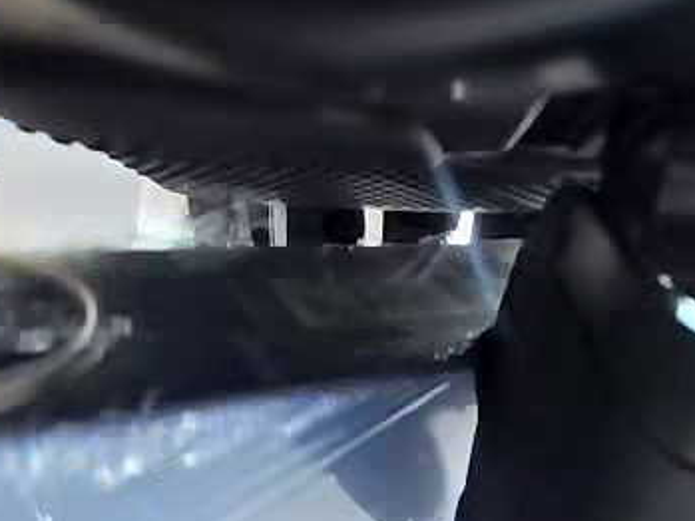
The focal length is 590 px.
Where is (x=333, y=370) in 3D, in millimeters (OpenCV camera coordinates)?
(-2, 13, 66)

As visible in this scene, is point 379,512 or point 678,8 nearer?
point 678,8

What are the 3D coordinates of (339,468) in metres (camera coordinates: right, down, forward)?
(-0.001, 0.026, 0.070)

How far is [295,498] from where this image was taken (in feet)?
0.228

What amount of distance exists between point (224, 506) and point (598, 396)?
0.043 metres

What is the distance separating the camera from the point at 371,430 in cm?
6.9

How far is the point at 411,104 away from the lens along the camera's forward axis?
5.2 centimetres

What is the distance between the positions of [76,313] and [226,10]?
0.035 m

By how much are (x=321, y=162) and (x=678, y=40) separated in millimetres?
32

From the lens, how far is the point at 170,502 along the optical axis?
62 millimetres

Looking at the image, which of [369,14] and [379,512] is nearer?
[369,14]

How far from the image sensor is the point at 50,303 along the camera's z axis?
64mm

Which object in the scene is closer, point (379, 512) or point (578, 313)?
point (578, 313)

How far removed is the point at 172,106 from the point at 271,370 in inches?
1.10

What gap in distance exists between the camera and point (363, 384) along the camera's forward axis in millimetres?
66

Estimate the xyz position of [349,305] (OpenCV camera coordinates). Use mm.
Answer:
(0, 6, 76)

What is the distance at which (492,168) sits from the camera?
6.3 centimetres

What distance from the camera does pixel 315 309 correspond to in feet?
0.243

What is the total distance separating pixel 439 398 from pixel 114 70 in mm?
48

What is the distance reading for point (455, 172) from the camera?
65 mm
